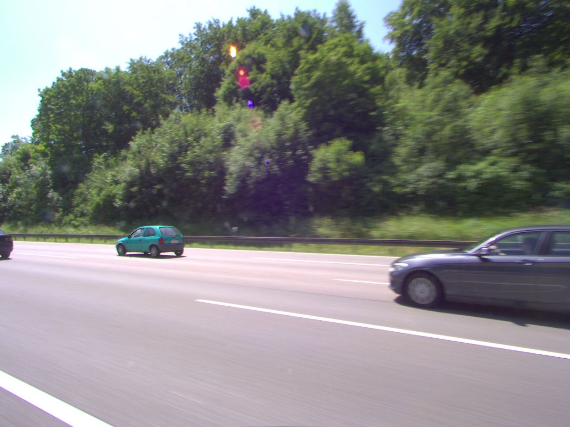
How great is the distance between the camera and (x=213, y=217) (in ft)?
99.6

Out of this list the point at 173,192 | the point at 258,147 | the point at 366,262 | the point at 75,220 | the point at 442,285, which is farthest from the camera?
the point at 75,220

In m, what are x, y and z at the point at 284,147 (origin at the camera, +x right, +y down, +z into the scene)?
(-0.06, -4.79, 26.61)

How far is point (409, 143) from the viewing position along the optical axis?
25.0m

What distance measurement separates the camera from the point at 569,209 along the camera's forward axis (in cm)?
1813

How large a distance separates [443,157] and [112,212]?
3213cm

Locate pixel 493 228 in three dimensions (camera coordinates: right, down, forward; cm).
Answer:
(1077, 74, 1821)

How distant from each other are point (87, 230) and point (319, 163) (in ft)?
86.3

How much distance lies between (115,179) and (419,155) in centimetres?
3213

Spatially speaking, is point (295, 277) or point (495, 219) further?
point (495, 219)

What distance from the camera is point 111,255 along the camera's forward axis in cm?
1665

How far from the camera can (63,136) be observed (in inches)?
2104

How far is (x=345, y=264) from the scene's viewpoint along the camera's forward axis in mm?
13088

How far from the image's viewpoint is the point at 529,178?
62.3 ft

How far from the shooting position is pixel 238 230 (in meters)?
27.2

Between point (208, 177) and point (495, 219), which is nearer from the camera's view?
point (495, 219)

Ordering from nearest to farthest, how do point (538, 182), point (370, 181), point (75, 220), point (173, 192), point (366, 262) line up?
point (366, 262)
point (538, 182)
point (370, 181)
point (173, 192)
point (75, 220)

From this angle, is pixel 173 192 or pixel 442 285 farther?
pixel 173 192

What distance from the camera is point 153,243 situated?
51.5 ft

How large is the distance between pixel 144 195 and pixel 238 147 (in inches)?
451

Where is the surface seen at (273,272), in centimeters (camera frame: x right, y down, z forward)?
(-35, 176, 1082)

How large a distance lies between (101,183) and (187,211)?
1591cm

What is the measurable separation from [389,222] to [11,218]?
175 feet
